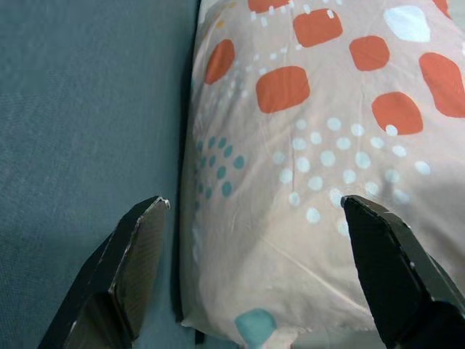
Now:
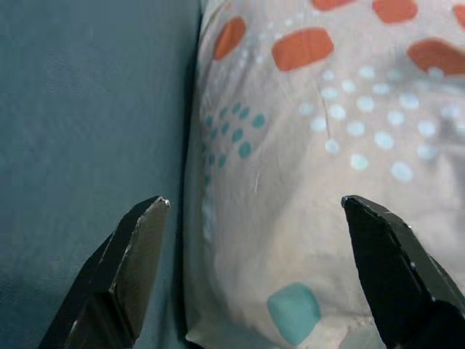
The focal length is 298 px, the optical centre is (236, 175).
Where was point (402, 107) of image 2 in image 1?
[356, 165]
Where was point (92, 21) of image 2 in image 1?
[95, 128]
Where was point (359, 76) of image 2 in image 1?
[326, 128]
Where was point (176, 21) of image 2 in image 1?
[171, 39]
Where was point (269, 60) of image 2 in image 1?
[252, 97]
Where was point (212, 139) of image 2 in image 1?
[201, 167]
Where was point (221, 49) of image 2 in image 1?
[212, 73]
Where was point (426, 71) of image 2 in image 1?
[383, 129]
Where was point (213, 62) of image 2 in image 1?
[205, 85]
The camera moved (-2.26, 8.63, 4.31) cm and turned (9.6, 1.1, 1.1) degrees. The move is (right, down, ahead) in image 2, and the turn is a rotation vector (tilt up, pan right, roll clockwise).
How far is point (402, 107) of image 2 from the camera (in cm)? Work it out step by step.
Match in image 1: (356, 165)
Lens distortion: small
Corrected for the turn = (356, 165) rotated by (-9.6, -1.1, -1.1) degrees = (351, 213)
Disparity in y = 213 - 107 = 106 px
Pixels from centre = 213 - 175 = 38 px
Depth = (focal length · move down - pixels from centre · move ahead) / disparity = (298 · 8.63 - 38 · 4.31) / 106 = (2571.74 - 163.78) / 106 = 2407.96 / 106 = 22.7 cm
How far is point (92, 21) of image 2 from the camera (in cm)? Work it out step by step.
Match in image 1: (95, 128)
Lens distortion: small
Corrected for the turn = (95, 128) rotated by (-9.6, -1.1, -1.1) degrees = (89, 181)
Disparity in y = 181 - 21 = 160 px
Pixels from centre = 181 - 175 = 6 px
Depth = (focal length · move down - pixels from centre · move ahead) / disparity = (298 · 8.63 - 6 · 4.31) / 160 = (2571.74 - 25.86) / 160 = 2545.88 / 160 = 15.9 cm
